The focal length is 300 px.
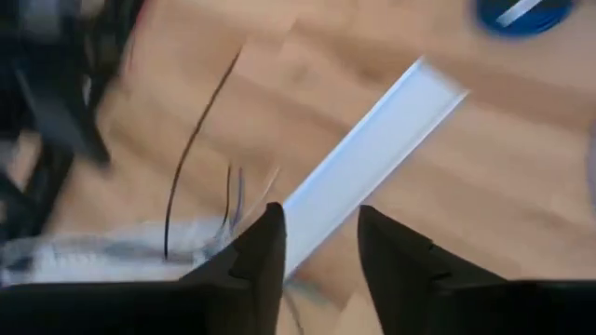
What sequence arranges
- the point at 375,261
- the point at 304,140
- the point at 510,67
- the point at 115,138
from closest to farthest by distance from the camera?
the point at 375,261, the point at 510,67, the point at 304,140, the point at 115,138

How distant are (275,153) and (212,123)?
10.1cm

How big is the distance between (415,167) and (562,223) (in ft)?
0.35

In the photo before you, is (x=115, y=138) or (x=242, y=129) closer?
(x=242, y=129)

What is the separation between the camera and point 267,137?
33.1 centimetres

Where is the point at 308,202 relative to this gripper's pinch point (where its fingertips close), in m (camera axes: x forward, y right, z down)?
(0.188, 0.003, 0.015)

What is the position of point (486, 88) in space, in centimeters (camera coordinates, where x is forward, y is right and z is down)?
(24.4, 15.7, -6.5)

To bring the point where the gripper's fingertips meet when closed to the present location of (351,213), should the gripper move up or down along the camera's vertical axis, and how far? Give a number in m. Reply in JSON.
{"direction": "down", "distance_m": 0.023}

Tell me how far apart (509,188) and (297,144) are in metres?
0.19

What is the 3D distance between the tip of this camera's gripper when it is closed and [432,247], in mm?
43

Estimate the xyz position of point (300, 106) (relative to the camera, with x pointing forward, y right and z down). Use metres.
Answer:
(0.319, 0.005, -0.065)

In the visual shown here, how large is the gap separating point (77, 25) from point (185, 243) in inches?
9.74

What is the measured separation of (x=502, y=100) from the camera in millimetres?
238

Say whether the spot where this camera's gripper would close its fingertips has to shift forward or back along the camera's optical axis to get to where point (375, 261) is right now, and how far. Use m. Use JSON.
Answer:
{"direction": "back", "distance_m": 0.023}

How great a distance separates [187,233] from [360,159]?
0.730ft

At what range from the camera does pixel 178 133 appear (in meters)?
0.39

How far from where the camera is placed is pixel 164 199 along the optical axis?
385 mm

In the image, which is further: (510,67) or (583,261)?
(510,67)

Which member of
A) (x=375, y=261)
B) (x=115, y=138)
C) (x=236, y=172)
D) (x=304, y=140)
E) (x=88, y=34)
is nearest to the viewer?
(x=375, y=261)

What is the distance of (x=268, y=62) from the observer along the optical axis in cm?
34.8

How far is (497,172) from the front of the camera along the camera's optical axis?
0.23 metres

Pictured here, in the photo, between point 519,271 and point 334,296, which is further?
point 334,296

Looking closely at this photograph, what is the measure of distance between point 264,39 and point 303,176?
0.572 feet

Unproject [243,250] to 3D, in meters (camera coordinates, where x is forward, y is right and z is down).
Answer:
(0.069, -0.012, 0.019)

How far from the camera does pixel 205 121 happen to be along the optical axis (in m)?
0.38

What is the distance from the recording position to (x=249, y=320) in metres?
0.05

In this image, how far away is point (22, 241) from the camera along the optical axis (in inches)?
18.98
